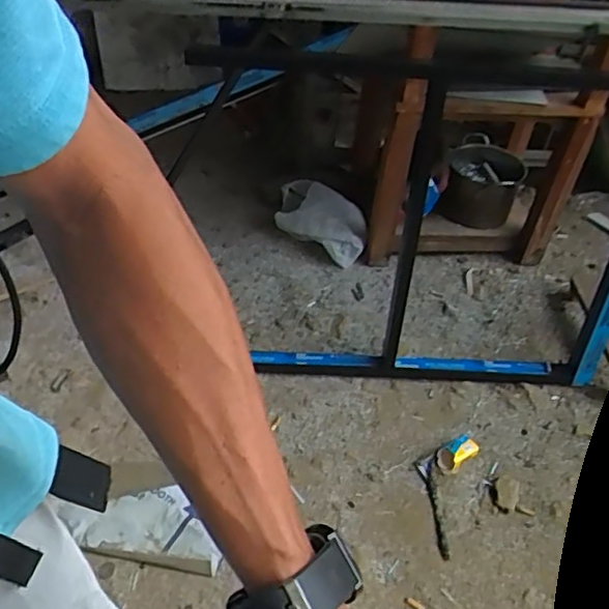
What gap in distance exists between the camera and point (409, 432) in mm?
1392

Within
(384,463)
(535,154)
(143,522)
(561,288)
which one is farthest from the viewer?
(535,154)

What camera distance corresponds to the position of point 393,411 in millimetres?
1437

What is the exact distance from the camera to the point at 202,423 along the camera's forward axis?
26.2cm

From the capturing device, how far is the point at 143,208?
0.848 feet

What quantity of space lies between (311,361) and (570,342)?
0.681 meters

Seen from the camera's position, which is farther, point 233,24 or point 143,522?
point 143,522

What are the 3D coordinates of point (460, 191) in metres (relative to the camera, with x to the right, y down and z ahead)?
(0.443, -0.323, 1.756)

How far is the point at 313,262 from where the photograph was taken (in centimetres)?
178.9

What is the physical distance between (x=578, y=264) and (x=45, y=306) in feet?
4.982

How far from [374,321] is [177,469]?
1.363 meters

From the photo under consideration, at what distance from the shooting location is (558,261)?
1.857m

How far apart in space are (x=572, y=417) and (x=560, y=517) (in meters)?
0.270

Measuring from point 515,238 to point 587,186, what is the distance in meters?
0.524

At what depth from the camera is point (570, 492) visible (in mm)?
1290

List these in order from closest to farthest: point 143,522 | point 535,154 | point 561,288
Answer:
point 143,522 → point 561,288 → point 535,154

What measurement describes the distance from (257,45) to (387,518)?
93.8 centimetres

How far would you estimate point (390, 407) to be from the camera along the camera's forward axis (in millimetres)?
1443

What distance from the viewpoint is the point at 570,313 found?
165.3 cm

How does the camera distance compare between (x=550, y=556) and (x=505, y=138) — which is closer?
(x=550, y=556)

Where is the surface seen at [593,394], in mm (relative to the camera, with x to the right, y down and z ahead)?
(694, 215, 1480)

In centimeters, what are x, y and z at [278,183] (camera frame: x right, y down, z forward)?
(-8.8, -40.0, 204.8)
